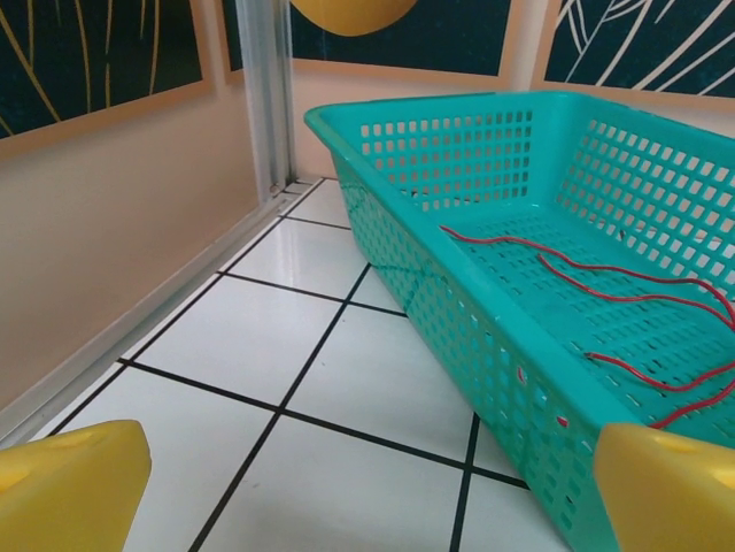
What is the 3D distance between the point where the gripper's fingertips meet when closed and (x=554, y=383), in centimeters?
5.6

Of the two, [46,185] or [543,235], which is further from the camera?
[543,235]

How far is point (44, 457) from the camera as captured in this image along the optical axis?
0.247 ft

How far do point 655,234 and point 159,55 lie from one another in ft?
1.349

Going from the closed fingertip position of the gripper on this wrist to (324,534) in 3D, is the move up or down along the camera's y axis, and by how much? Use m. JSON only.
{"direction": "down", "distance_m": 0.072}

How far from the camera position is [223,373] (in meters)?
0.263

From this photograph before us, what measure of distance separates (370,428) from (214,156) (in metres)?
0.312

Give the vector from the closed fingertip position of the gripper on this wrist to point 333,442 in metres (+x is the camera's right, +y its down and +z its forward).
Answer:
(-0.017, 0.047, 0.132)

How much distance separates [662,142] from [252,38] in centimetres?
38.0

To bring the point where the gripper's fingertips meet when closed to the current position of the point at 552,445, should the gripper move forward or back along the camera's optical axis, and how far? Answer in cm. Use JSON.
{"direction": "forward", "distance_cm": 6.7}

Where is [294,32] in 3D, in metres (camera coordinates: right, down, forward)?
(-0.073, -0.255, 0.469)

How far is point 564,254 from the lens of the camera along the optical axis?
0.371 m

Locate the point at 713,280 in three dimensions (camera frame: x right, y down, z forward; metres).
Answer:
(0.238, 0.001, 0.307)

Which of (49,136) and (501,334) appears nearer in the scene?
(501,334)

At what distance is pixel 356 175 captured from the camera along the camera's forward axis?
0.798 ft

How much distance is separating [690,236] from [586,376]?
270mm

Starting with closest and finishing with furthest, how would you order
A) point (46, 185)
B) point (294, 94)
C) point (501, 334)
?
point (501, 334) < point (46, 185) < point (294, 94)

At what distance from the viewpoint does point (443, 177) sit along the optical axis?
402 mm

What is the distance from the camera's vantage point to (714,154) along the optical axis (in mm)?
305

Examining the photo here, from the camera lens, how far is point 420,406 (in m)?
0.245

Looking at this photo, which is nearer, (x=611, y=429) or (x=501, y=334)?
(x=611, y=429)

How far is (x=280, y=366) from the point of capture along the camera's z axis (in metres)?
0.269

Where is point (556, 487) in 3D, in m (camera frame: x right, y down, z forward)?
(0.073, 0.079, 0.171)

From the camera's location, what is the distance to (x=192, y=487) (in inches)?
8.02

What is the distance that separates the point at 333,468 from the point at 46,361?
0.685 feet

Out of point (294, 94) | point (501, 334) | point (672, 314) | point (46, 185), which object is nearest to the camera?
point (501, 334)

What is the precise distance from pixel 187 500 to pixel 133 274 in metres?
0.210
